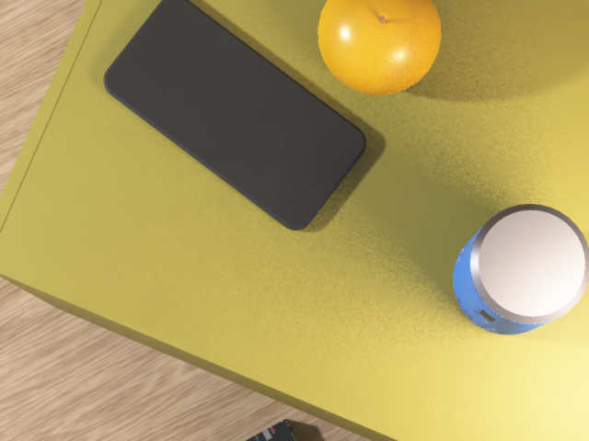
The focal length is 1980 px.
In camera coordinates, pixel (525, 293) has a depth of 107.1 cm.
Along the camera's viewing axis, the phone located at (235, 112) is 119.7 cm out.
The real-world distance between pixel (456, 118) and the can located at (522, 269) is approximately 16.1 cm.
